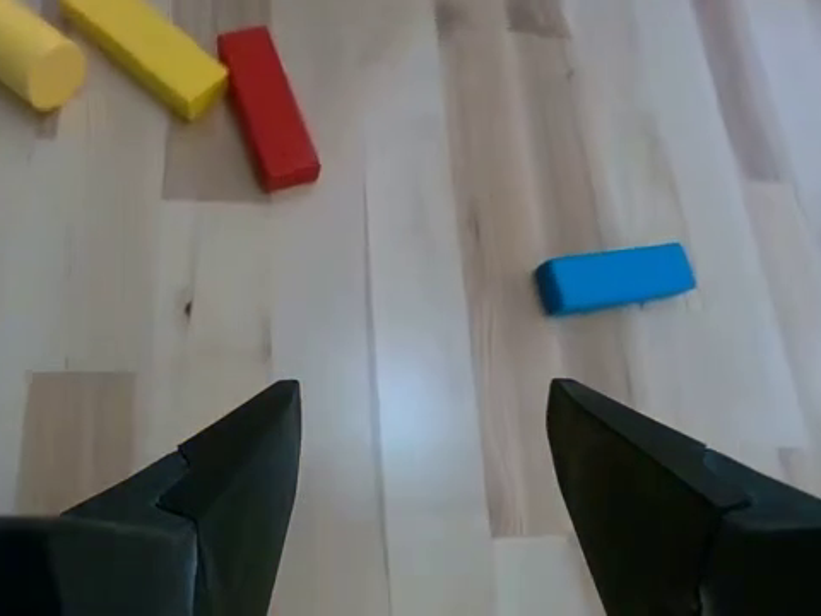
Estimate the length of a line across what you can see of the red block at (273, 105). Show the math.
Actual size ≈ 2.7 cm
Endpoints: (237, 118), (295, 98)
Apparent size = √((295 - 237)² + (118 - 98)²) = 61 px
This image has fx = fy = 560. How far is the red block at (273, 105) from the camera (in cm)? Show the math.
Depth = focal length · actual size / apparent size = 560 · 2.7 / 61 = 24.8 cm
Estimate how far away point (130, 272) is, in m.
0.22
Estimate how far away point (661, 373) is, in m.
0.27
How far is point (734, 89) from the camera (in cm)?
33.5
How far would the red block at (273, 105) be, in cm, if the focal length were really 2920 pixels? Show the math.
Depth = focal length · actual size / apparent size = 2920 · 2.7 / 61 = 129.2 cm
